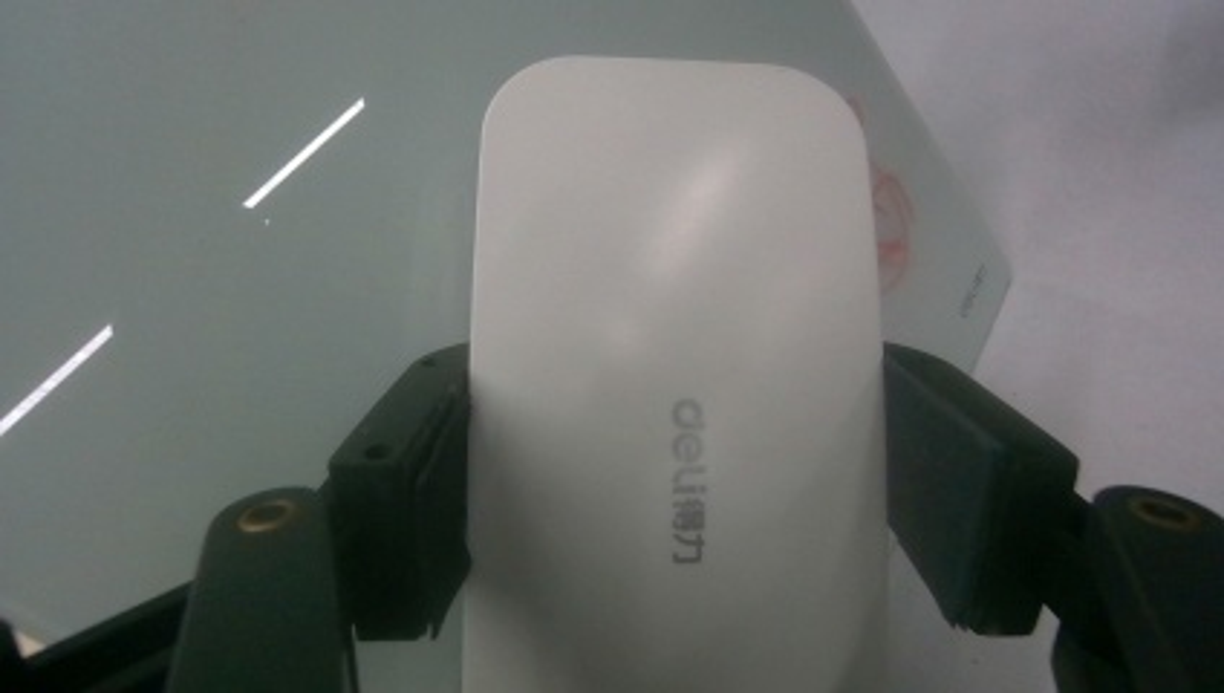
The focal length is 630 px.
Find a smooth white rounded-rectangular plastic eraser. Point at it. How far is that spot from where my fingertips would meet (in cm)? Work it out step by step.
Where the fingertips would meet: at (665, 388), depth ≈ 11.4 cm
Smooth white rounded-rectangular plastic eraser: at (676, 538), depth ≈ 8.0 cm
Forward = object depth - fingertip depth = 8.0 - 11.4 = -3.4 cm
Right of the fingertips ≈ -0.1 cm
Down from the fingertips ≈ 1.7 cm
Distance = √(forward² + right² + down²) = √((-3.4)² + (-0.1)² + 1.7²) = 3.8 cm
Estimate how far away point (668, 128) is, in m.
0.094
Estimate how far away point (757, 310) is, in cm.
8.7
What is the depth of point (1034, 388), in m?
0.185
